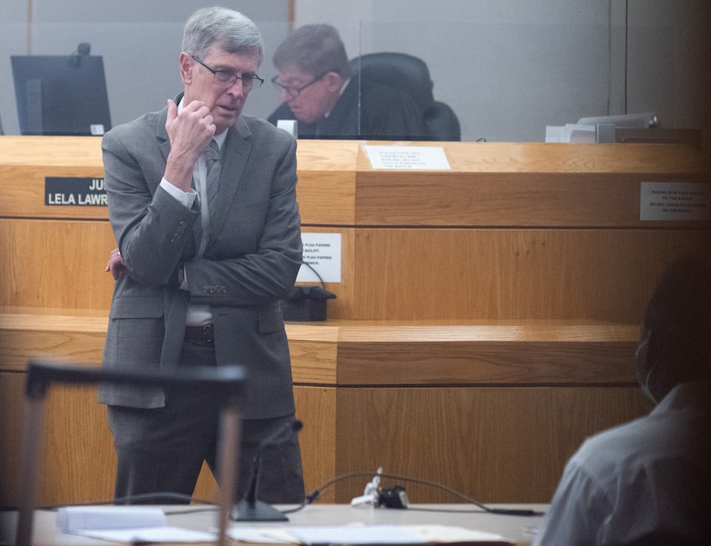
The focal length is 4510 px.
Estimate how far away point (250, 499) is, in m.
11.746
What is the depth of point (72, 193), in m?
13.789
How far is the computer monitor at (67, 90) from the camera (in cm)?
1394.1
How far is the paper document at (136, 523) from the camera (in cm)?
1041.1
